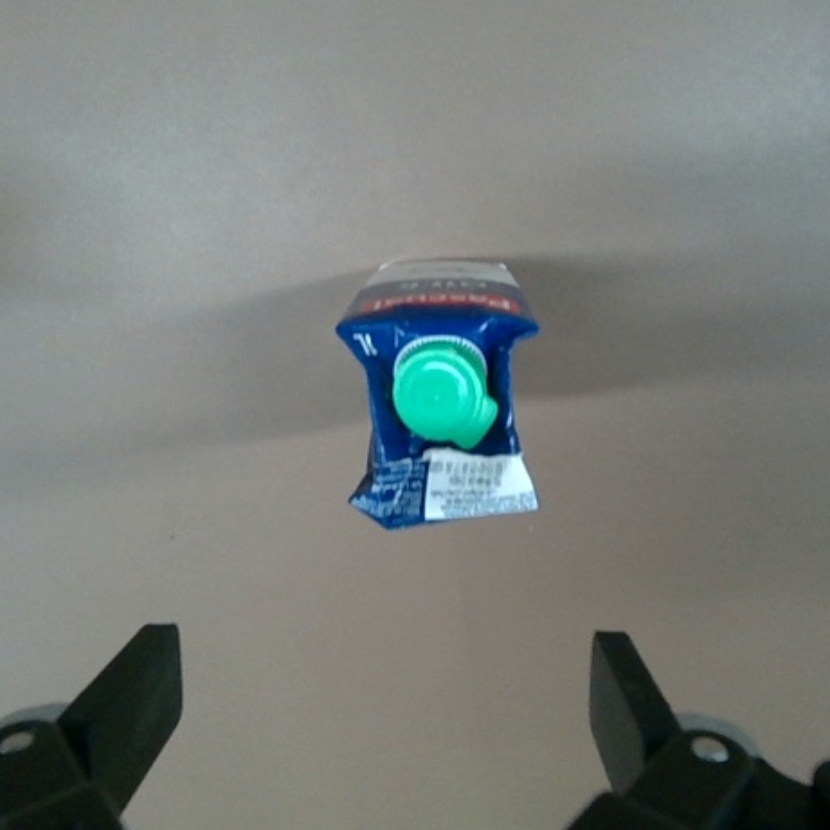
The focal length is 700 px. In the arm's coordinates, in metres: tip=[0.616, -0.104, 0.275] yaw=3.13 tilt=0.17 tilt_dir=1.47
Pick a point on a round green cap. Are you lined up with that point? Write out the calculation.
Round green cap: at (443, 402)
Spot straight below the gripper: (403, 529)
Error right in the image ~ 0.014 m
Error up in the image ~ 0.046 m
Image right, in the arm's axes = (cos(yaw), sin(yaw)) = (cos(3.13), sin(3.13)) = (-1.000, 0.012)
Image up, in the arm's axes = (-sin(yaw), cos(yaw)) = (-0.012, -1.000)
Move = error right * image right + error up * image up = 0.014 * (-1.000, 0.012) + 0.046 * (-0.012, -1.000) = (-0.015, -0.046) m
Target = tip + move = (0.616, -0.104) + (-0.015, -0.046) = (0.601, -0.150) m
Distance to move = sqrt((-0.015)**2 + (-0.046)**2) = 0.048 m
Lined up (within 0.02 m)? 0.048 >= 0.02, so no
